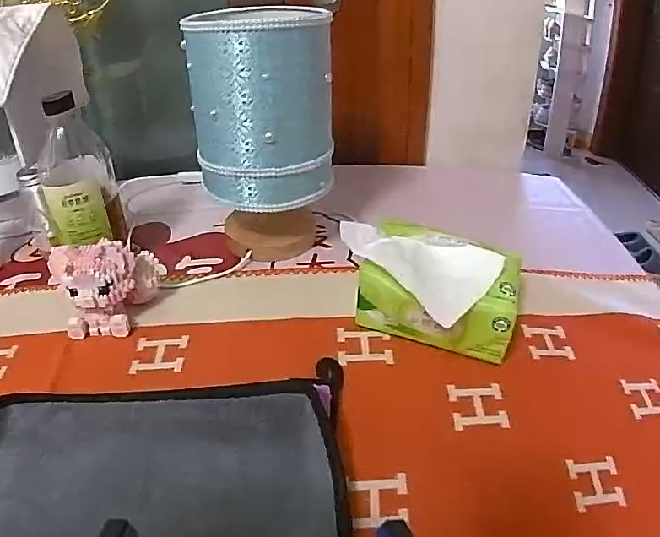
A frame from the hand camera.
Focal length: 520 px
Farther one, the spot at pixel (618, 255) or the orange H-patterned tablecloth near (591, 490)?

the spot at pixel (618, 255)

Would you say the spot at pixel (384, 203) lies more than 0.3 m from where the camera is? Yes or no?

yes

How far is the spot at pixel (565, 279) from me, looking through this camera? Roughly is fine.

0.53 m

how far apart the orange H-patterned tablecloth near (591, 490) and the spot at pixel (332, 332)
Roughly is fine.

0.25 m

